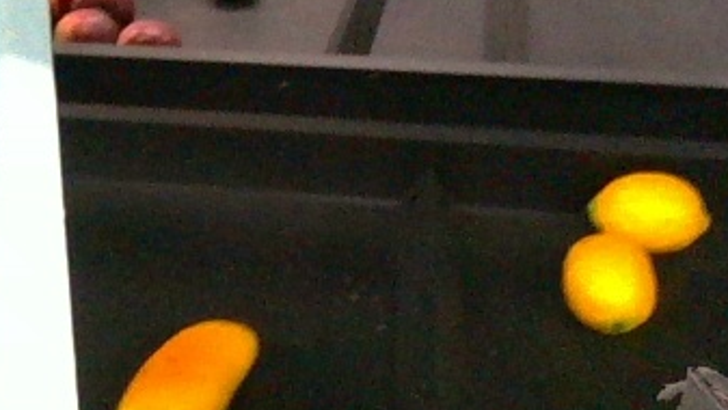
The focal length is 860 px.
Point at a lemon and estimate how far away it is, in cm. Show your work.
Position in the image: (608, 268)
Edges: (562, 283), (655, 283)
Size in pixels = 655 - 562 = 93 px
Real size ≈ 6.7 cm
Depth = focal length × real size / size in pixels = 860 × 6.7 / 93 = 62.0 cm
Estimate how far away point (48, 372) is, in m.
0.20
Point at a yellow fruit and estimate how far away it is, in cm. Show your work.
Position in the image: (651, 208)
Edges: (605, 188), (704, 231)
Size in pixels = √((704 - 605)² + (231 - 188)²) = 108 px
Real size ≈ 8.6 cm
Depth = focal length × real size / size in pixels = 860 × 8.6 / 108 = 68.5 cm
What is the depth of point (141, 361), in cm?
53.6
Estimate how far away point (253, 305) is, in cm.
66.4
